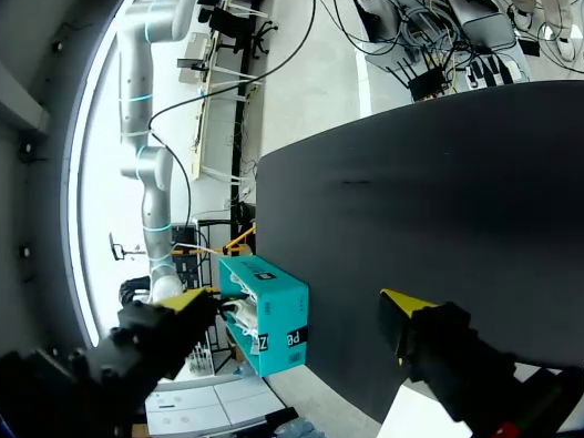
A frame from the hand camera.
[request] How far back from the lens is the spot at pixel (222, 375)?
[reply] 2883 millimetres
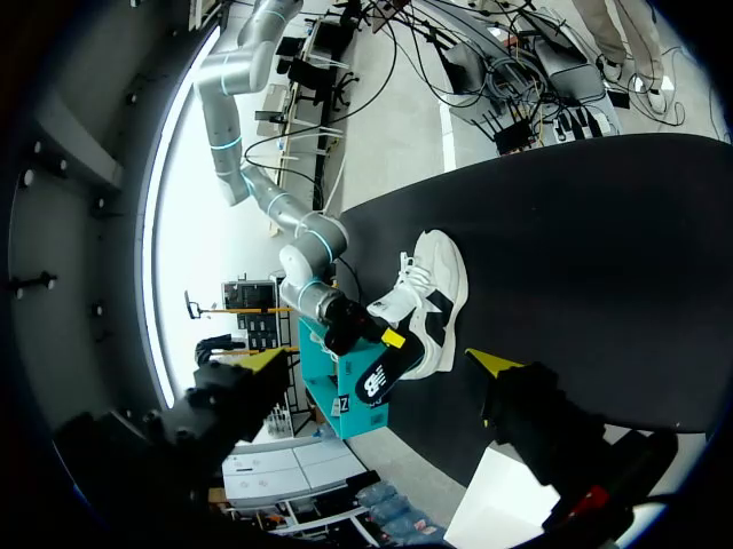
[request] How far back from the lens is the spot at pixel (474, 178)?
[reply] 395 millimetres
